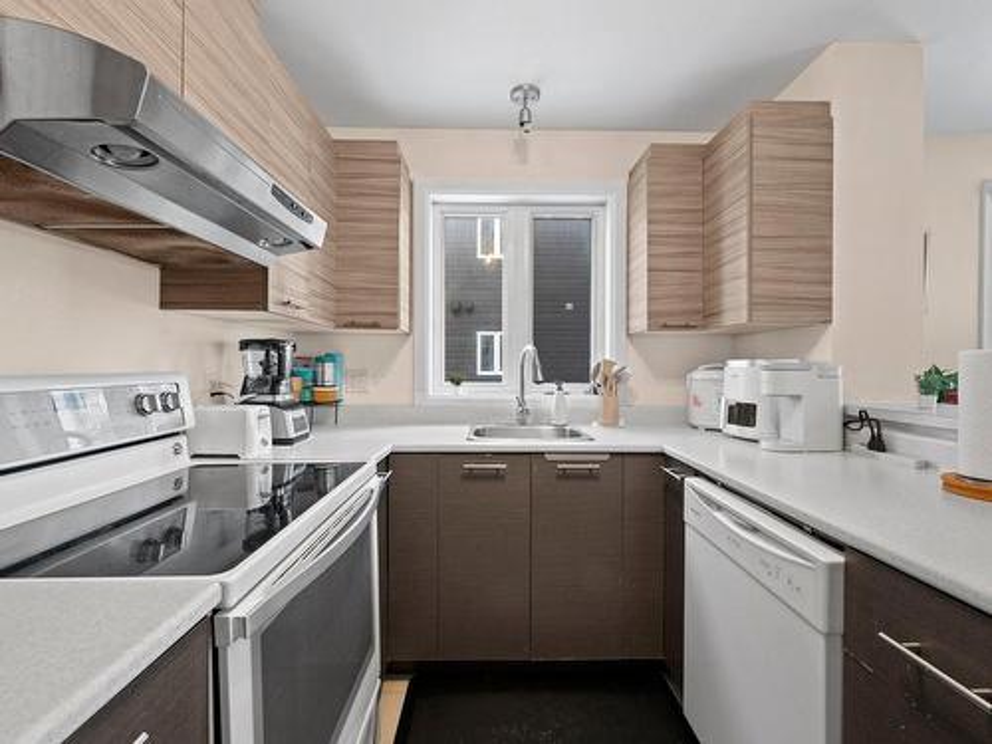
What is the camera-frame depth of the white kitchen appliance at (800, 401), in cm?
184.2
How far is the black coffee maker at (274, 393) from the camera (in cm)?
197.1
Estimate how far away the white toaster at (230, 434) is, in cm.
160.2
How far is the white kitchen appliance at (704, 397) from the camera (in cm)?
243.6
